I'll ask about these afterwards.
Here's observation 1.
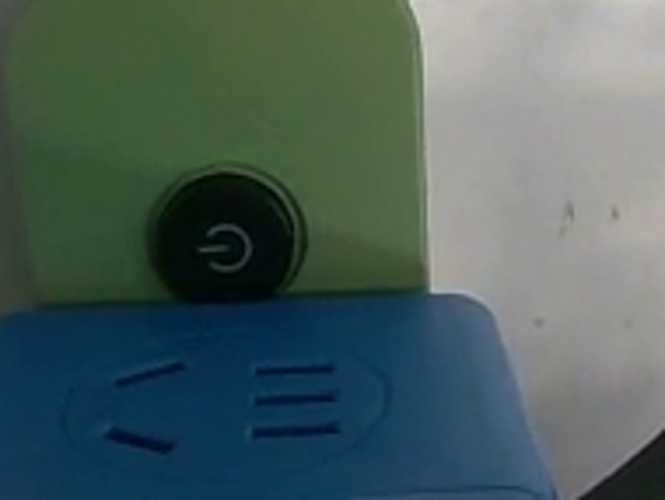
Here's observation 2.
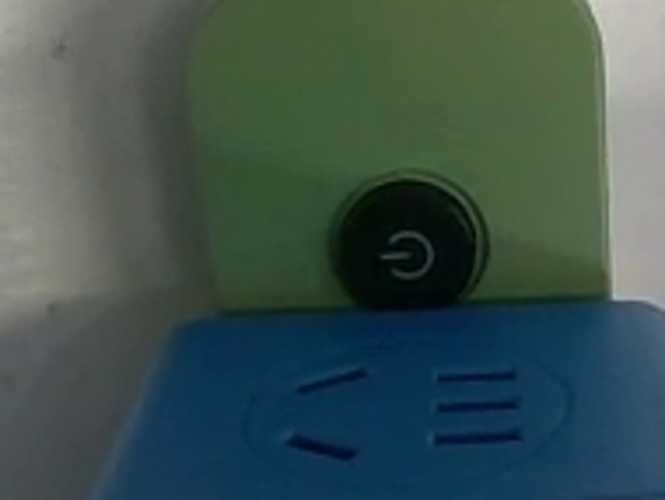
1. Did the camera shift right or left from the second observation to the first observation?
Right.
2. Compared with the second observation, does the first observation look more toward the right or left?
Right.
